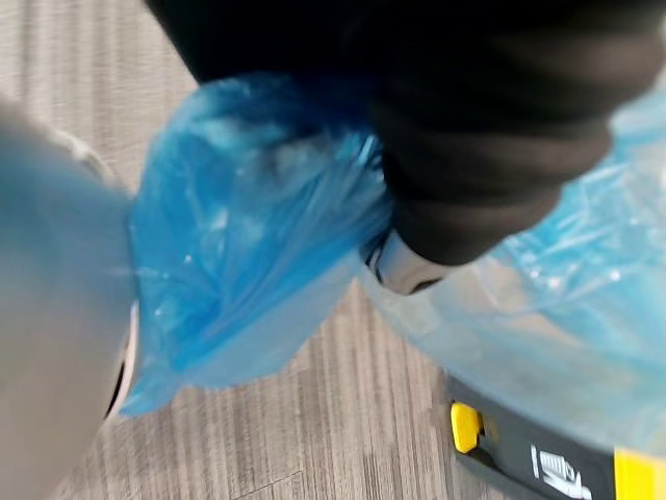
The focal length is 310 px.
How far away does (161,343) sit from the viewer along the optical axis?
10.3 centimetres

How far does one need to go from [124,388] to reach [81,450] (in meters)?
0.029

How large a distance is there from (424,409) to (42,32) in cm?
102.6

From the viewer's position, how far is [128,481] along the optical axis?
47.1 cm

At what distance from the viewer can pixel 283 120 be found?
0.074 m

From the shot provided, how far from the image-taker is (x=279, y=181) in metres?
0.080

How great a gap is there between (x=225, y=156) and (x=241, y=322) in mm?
53

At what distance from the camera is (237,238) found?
0.283ft

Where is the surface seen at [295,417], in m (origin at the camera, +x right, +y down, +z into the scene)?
(-0.095, 0.313, 0.624)

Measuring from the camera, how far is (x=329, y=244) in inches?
3.73

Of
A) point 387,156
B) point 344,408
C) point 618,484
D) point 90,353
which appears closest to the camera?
point 387,156

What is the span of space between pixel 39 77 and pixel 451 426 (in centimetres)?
109.5

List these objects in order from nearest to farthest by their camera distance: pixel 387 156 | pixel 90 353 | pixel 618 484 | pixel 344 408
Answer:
pixel 387 156 < pixel 90 353 < pixel 618 484 < pixel 344 408

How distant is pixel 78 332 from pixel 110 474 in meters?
0.545

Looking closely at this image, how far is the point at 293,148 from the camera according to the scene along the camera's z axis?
0.076m

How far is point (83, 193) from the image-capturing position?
0.272 ft

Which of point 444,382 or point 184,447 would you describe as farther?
point 444,382

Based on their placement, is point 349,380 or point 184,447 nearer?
point 184,447

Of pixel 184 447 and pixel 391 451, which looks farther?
pixel 391 451

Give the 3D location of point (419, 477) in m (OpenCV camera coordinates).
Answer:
(0.194, 0.548, 0.791)

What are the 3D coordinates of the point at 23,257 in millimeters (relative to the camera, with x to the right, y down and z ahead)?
(-75, 0, 73)

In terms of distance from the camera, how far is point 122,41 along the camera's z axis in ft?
1.605

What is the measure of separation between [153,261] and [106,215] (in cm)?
1.8
